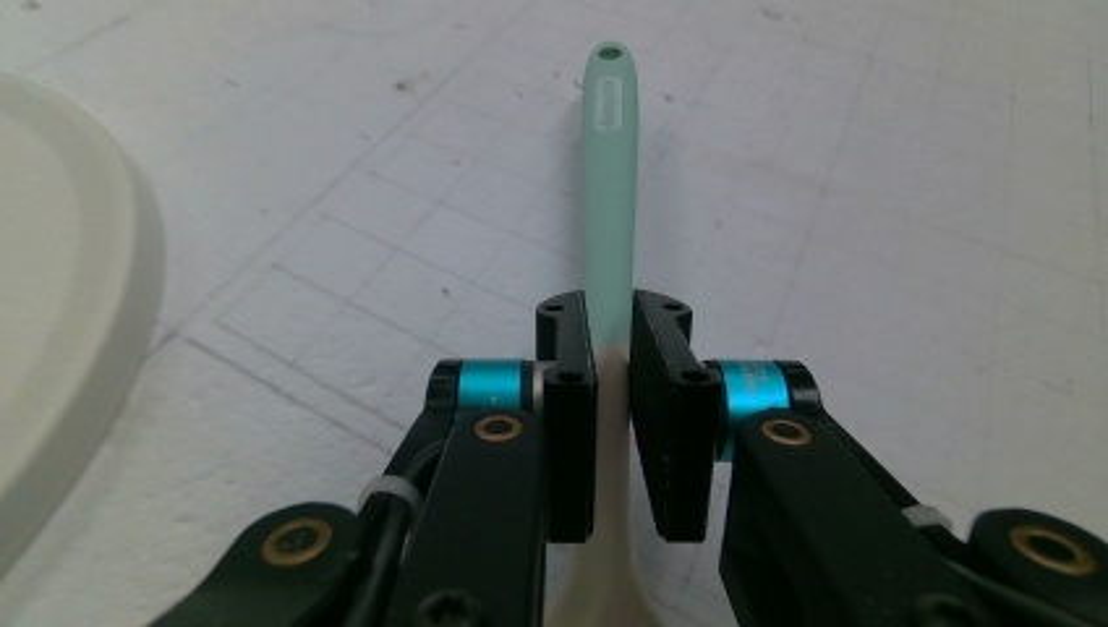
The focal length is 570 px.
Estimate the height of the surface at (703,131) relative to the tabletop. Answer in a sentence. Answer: It's 0.0 inches up.
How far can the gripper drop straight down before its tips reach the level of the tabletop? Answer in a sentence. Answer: The drop is 0.6 inches.
